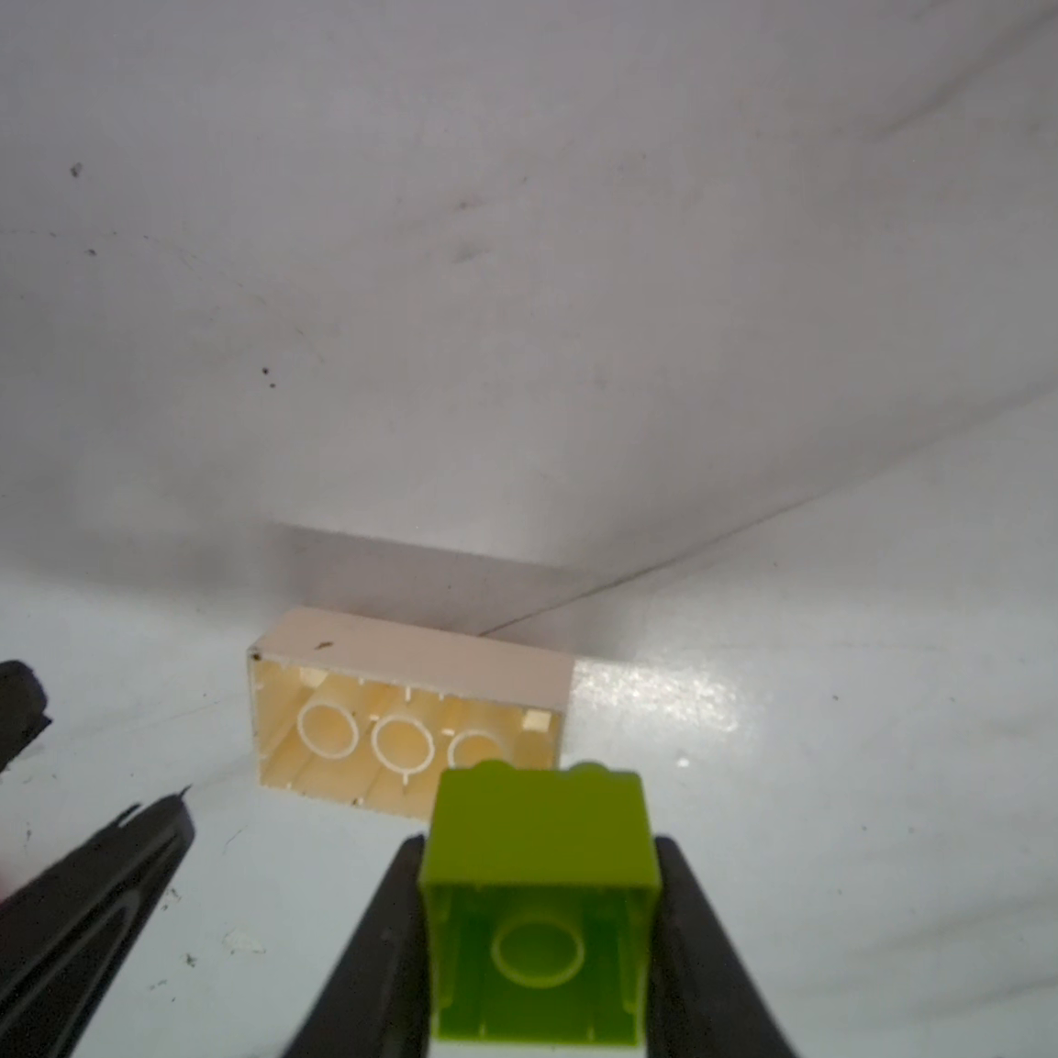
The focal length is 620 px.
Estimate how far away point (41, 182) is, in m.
0.12
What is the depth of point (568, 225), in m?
0.11
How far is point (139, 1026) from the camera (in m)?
0.20
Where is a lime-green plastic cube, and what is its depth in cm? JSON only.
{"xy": [539, 869], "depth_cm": 8.2}
